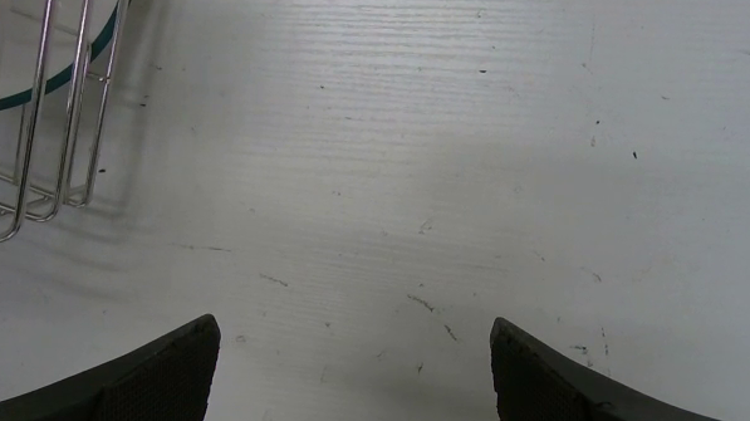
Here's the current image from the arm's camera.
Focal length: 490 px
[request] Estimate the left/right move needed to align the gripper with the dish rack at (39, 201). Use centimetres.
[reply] left 18.2 cm
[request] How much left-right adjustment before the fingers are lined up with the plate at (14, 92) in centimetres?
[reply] left 18.9 cm
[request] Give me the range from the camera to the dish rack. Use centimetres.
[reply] 27.4 cm
